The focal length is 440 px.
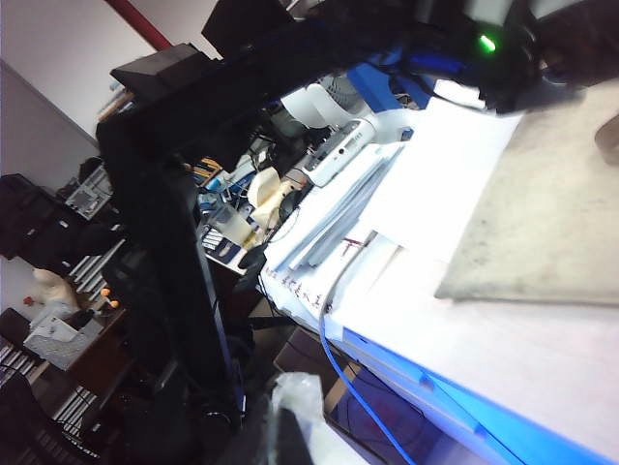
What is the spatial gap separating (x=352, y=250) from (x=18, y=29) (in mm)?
3247

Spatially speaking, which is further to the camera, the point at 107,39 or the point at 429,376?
the point at 107,39

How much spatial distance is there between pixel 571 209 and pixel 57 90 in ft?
11.114

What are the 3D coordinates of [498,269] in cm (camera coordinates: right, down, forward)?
(21.0, 4.4, 50.6)

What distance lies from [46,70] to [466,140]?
3207 millimetres

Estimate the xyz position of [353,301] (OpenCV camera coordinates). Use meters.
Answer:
(0.060, 0.110, 0.682)

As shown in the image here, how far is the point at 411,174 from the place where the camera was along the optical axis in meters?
0.762

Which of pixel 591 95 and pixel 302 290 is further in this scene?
pixel 302 290

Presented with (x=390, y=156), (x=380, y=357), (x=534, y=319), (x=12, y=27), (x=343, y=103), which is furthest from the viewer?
(x=12, y=27)

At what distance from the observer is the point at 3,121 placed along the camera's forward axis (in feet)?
10.620

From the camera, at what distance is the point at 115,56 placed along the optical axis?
3133 millimetres

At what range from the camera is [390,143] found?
0.812m

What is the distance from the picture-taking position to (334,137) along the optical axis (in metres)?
0.963

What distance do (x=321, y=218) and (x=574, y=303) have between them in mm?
474

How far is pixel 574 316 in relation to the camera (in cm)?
40.0

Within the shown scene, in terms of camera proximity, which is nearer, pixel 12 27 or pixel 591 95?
pixel 591 95

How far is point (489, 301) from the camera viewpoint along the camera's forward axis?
485 mm

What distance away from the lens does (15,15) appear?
113.50 inches

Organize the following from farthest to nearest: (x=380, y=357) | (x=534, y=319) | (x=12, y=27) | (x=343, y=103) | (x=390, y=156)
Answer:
(x=12, y=27) → (x=343, y=103) → (x=390, y=156) → (x=380, y=357) → (x=534, y=319)

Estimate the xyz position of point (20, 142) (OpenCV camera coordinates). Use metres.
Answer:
(-2.197, -0.658, 3.295)

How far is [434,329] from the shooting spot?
0.517 metres

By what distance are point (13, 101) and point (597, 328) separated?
392.4 centimetres

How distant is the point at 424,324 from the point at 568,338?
6.81 inches
